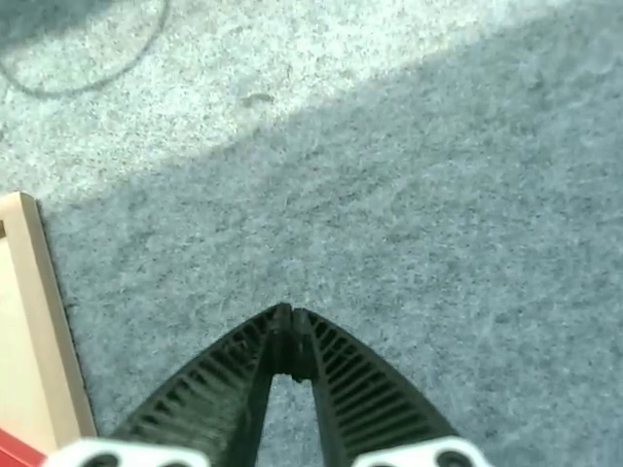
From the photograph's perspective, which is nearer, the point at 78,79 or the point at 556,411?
the point at 556,411

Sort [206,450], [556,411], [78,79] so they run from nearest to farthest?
[206,450], [556,411], [78,79]

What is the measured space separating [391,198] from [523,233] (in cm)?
4.8

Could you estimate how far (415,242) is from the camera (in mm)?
160

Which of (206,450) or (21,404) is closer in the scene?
(206,450)

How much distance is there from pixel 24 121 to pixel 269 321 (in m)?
0.161

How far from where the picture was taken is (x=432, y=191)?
0.163m

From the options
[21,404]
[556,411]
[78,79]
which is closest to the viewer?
[556,411]

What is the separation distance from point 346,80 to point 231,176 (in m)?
0.060

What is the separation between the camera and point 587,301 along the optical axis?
0.486 ft

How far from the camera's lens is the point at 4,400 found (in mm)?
169

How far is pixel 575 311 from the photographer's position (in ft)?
0.485

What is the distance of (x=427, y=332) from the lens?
0.154 meters

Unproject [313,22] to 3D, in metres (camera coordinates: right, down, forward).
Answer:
(-0.004, -0.088, 0.184)

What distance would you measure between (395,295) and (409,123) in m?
0.066

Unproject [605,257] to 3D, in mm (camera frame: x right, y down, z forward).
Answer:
(96, 8, 150)

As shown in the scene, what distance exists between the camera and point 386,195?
0.542 feet

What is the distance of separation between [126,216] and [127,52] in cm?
7.6

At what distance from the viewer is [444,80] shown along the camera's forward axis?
0.171 m

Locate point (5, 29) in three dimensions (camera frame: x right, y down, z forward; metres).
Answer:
(-0.152, -0.098, 0.208)

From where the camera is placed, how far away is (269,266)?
0.166 meters

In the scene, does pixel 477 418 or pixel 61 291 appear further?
pixel 61 291

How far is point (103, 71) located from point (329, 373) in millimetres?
173
